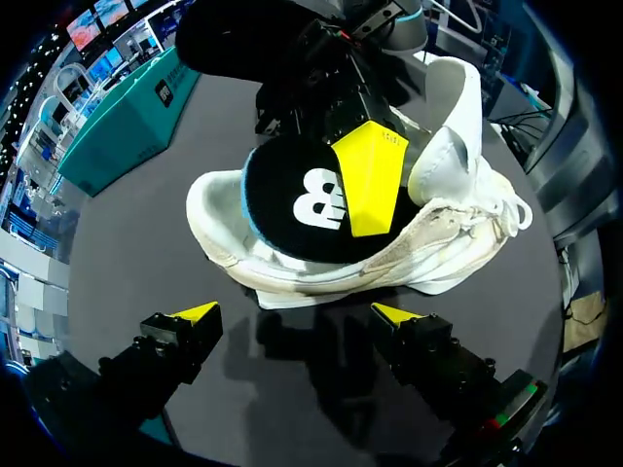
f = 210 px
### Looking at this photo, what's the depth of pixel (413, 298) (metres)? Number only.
0.161

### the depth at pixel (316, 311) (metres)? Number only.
0.169

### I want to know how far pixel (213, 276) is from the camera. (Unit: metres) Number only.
0.192

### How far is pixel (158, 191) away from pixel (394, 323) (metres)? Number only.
0.332

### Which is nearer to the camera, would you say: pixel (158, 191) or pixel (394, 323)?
pixel (394, 323)

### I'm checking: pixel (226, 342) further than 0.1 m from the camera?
Yes.

